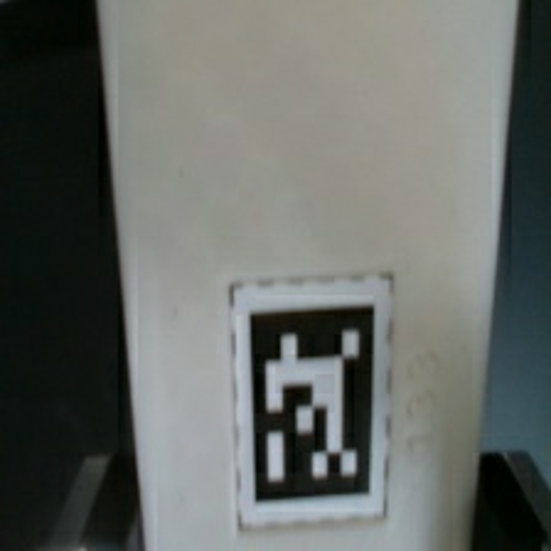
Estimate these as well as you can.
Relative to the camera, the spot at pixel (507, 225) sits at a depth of 24.6 centimetres.
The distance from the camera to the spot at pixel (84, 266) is 22.4 centimetres.
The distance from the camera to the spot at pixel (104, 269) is 22.6 centimetres.
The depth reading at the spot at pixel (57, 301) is 22.6 centimetres.
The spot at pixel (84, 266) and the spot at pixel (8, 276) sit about 4.2 centimetres from each other.
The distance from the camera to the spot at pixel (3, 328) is 22.6 centimetres.
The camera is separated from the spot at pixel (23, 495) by 24.6 centimetres.
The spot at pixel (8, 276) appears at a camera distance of 22.1 centimetres.
